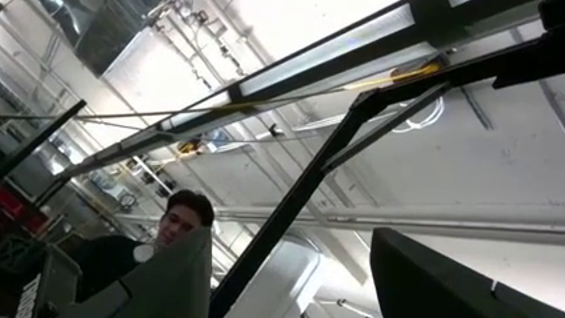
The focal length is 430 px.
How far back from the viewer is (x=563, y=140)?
612 mm

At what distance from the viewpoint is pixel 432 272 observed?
0.261 feet

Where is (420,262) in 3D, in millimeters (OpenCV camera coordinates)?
(26, 20, 83)

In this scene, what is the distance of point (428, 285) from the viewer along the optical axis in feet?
0.258

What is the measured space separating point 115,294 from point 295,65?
1.472 ft

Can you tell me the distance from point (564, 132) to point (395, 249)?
2.053 ft

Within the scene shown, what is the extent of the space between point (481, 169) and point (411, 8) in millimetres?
330

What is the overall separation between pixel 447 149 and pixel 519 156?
0.098 metres

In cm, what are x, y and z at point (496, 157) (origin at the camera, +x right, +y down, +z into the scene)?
(31.8, -0.2, 66.4)

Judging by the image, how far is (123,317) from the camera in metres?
0.060

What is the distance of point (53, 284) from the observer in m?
0.377

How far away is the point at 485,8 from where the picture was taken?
434 millimetres

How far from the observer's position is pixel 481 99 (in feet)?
2.033

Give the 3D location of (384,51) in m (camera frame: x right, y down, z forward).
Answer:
(0.107, -0.114, 0.466)

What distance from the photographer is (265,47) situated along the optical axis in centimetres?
66.1

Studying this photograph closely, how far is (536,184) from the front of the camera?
66.5 centimetres

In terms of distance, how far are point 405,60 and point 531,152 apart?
0.962 feet

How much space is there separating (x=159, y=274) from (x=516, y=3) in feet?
1.485
